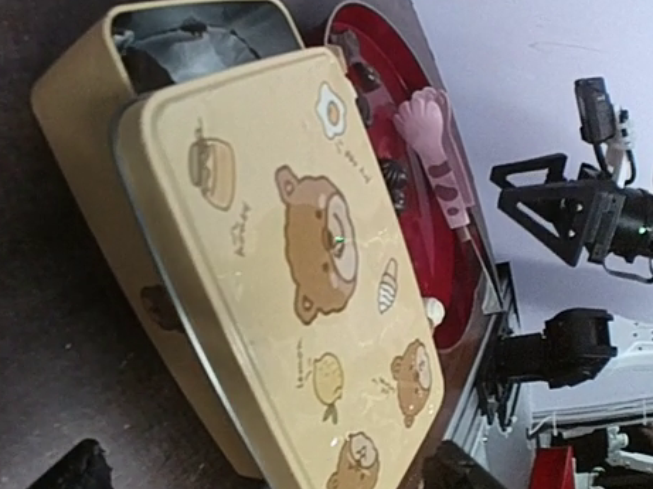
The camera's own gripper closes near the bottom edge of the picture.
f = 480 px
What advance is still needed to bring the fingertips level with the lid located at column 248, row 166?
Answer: 7.3 centimeters
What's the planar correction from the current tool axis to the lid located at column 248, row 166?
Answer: left 0.6 centimeters; up 4.4 centimeters
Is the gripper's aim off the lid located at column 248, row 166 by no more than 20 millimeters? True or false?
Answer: false
